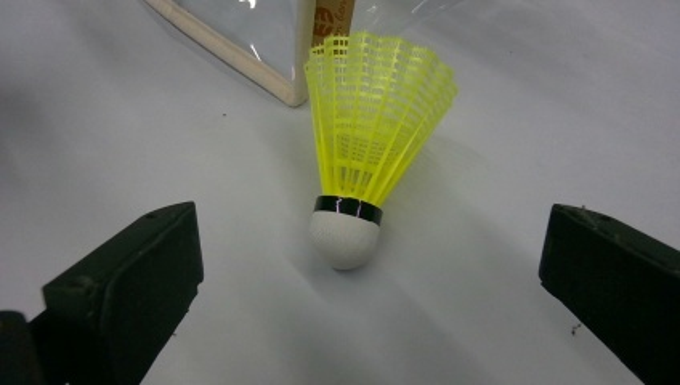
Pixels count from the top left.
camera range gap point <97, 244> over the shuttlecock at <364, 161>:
20 mm
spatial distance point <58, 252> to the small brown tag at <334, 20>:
154 mm
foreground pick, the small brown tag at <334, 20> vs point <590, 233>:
Point <590, 233>
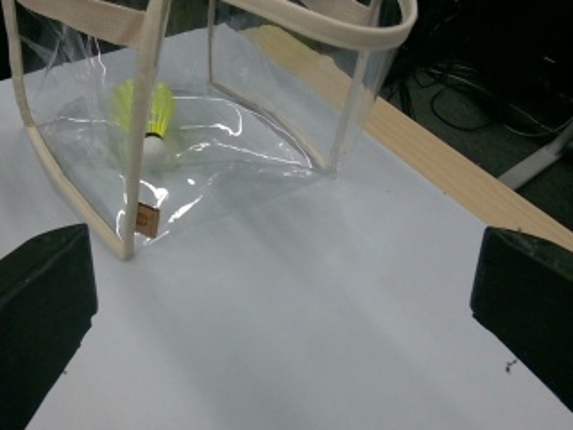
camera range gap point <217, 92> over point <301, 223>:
96 mm
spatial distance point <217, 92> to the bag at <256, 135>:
85 mm
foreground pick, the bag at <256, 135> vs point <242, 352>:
Point <242, 352>
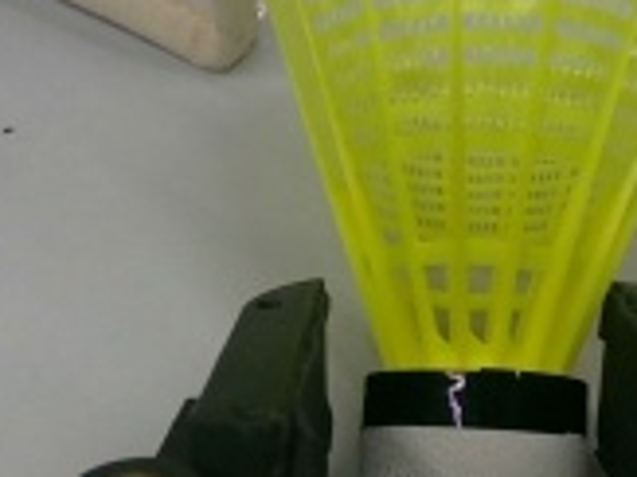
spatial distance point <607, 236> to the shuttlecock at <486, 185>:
13 mm
